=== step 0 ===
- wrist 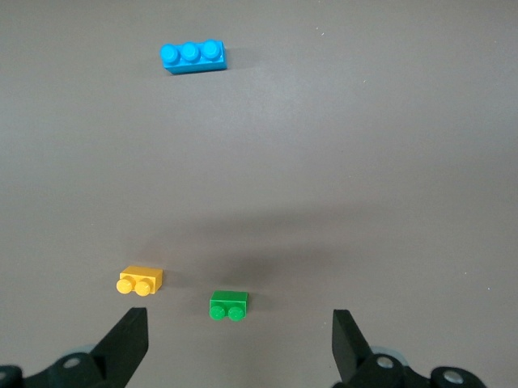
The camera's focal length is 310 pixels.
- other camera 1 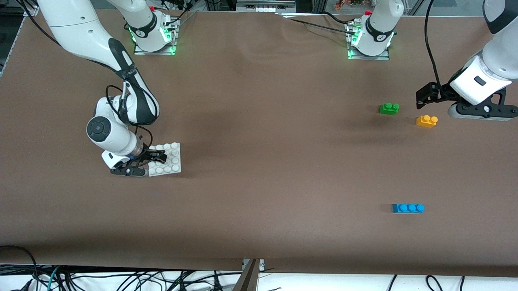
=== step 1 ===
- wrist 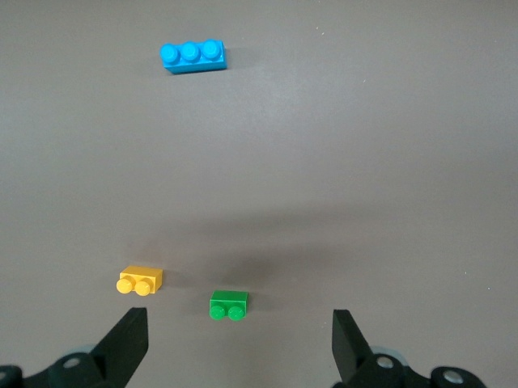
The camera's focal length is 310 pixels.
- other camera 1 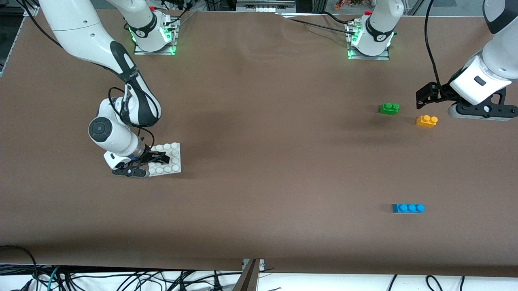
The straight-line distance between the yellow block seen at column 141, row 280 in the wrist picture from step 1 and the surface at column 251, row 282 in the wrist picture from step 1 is 19.1 cm.
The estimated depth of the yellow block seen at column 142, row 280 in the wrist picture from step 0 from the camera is 53.2 cm.
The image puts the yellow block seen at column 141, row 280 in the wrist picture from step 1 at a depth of 52.6 cm.
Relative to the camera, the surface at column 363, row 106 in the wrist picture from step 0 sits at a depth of 52.0 cm.
